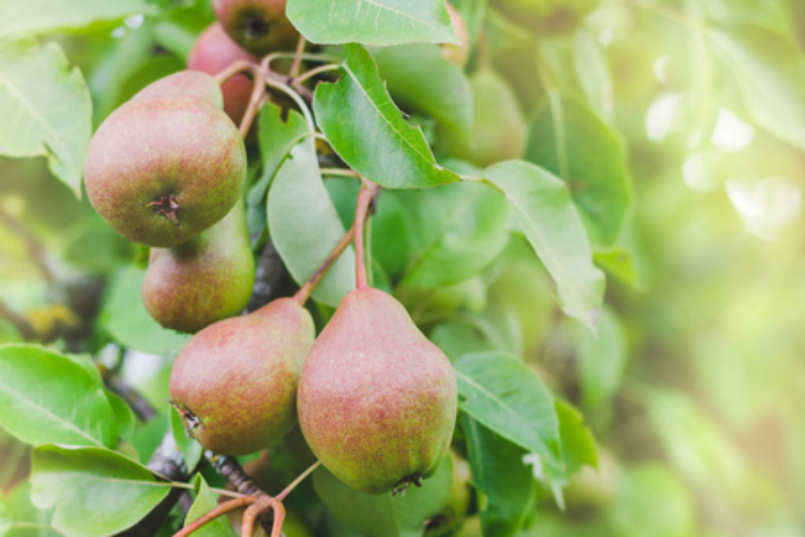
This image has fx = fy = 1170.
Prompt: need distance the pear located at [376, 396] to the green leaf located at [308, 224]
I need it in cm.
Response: approximately 10cm

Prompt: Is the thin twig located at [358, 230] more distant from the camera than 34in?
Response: nope

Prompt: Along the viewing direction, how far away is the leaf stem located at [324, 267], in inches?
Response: approximately 20in

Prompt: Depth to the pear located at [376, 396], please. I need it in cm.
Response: approximately 43cm

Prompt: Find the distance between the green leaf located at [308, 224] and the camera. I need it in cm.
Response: approximately 50cm

